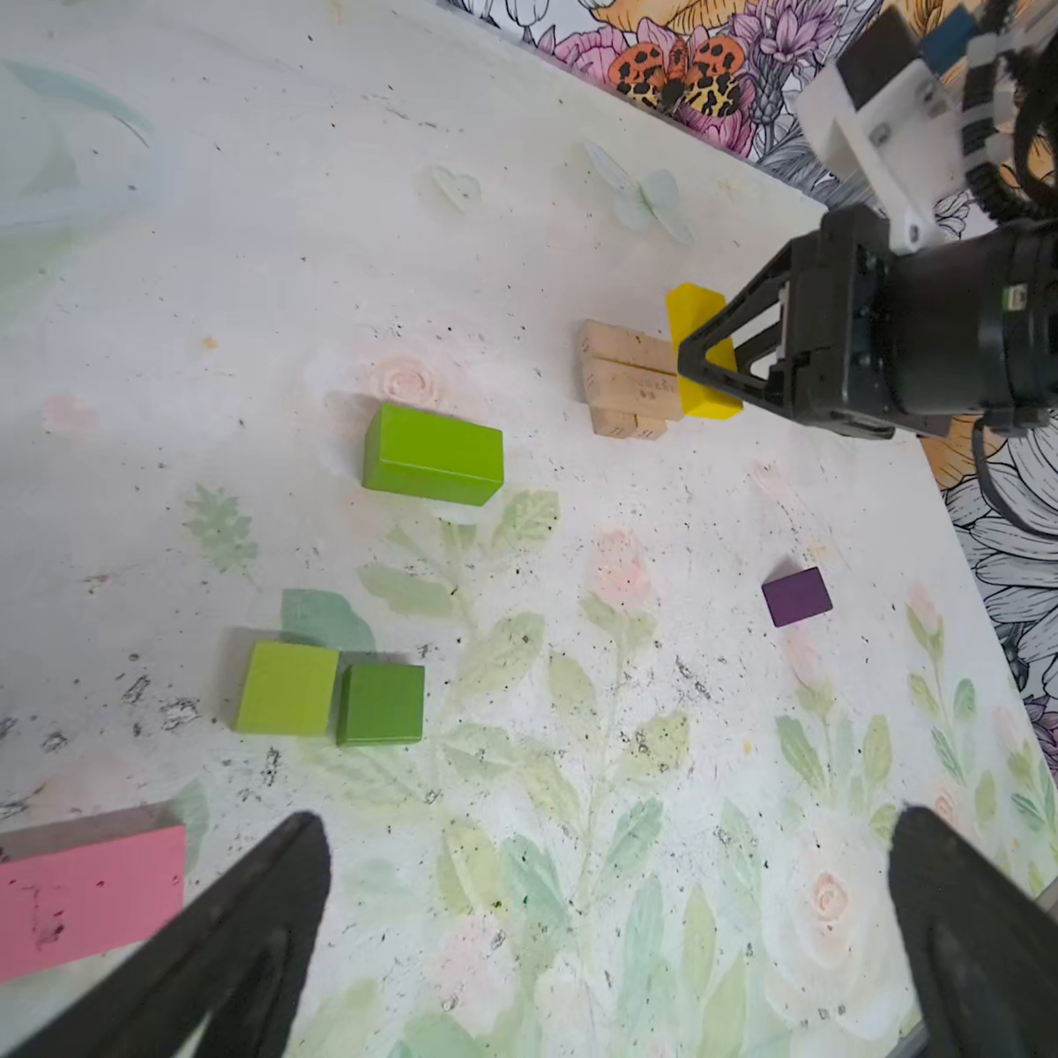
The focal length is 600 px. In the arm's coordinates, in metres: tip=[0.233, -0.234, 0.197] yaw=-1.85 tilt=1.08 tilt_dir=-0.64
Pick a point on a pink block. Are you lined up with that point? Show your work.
Pink block: at (9, 920)
Going straight down, the gripper lands at: (340, 859)
Error right in the picture ≈ -0.089 m
Error up in the picture ≈ -0.013 m
Picture right, in the arm's axes = (cos(yaw), sin(yaw)) = (cos(-1.85), sin(-1.85)) = (-0.276, -0.961)
Picture up, in the arm's axes = (-sin(yaw), cos(yaw)) = (0.961, -0.276)
Move = error right × picture right + error up × picture up = -0.089 × (-0.276, -0.961) + (-0.013) × (0.961, -0.276) = (0.012, 0.089) m
Target = tip + move = (0.233, -0.234) + (0.012, 0.089) = (0.245, -0.145) m
Distance to move = √(0.012² + 0.089²) = 0.090 m
Lined up (within 0.02 m)? 0.090 ≥ 0.02, so no
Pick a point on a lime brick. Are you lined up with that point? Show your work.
Lime brick: at (432, 457)
Going straight down, the gripper lands at: (340, 859)
Error right in the picture ≈ 0.002 m
Error up in the picture ≈ 0.153 m
Picture right, in the arm's axes = (cos(yaw), sin(yaw)) = (cos(-1.85), sin(-1.85)) = (-0.276, -0.961)
Picture up, in the arm's axes = (-sin(yaw), cos(yaw)) = (0.961, -0.276)
Move = error right × picture right + error up × picture up = 0.002 × (-0.276, -0.961) + 0.153 × (0.961, -0.276) = (0.146, -0.044) m
Target = tip + move = (0.233, -0.234) + (0.146, -0.044) = (0.379, -0.278) m
Distance to move = √(0.146² + (-0.044)²) = 0.152 m
Lined up (within 0.02 m)? 0.152 ≥ 0.02, so no
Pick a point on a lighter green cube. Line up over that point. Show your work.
Lighter green cube: at (291, 674)
Going straight down, the gripper lands at: (340, 859)
Error right in the picture ≈ -0.033 m
Error up in the picture ≈ 0.058 m
Picture right, in the arm's axes = (cos(yaw), sin(yaw)) = (cos(-1.85), sin(-1.85)) = (-0.276, -0.961)
Picture up, in the arm's axes = (-sin(yaw), cos(yaw)) = (0.961, -0.276)
Move = error right × picture right + error up × picture up = -0.033 × (-0.276, -0.961) + 0.058 × (0.961, -0.276) = (0.065, 0.016) m
Target = tip + move = (0.233, -0.234) + (0.065, 0.016) = (0.298, -0.218) m
Distance to move = √(0.065² + 0.016²) = 0.067 m
Already lined up (within 0.02 m)? 0.067 ≥ 0.02, so no
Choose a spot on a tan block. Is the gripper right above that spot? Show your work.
Tan block: at (608, 343)
Going straight down, the gripper lands at: (340, 859)
Error right in the picture ≈ 0.098 m
Error up in the picture ≈ 0.266 m
Picture right, in the arm's axes = (cos(yaw), sin(yaw)) = (cos(-1.85), sin(-1.85)) = (-0.276, -0.961)
Picture up, in the arm's axes = (-sin(yaw), cos(yaw)) = (0.961, -0.276)
Move = error right × picture right + error up × picture up = 0.098 × (-0.276, -0.961) + 0.266 × (0.961, -0.276) = (0.229, -0.168) m
Target = tip + move = (0.233, -0.234) + (0.229, -0.168) = (0.462, -0.402) m
Distance to move = √(0.229² + (-0.168)²) = 0.284 m
Lined up (within 0.02 m)? 0.284 ≥ 0.02, so no
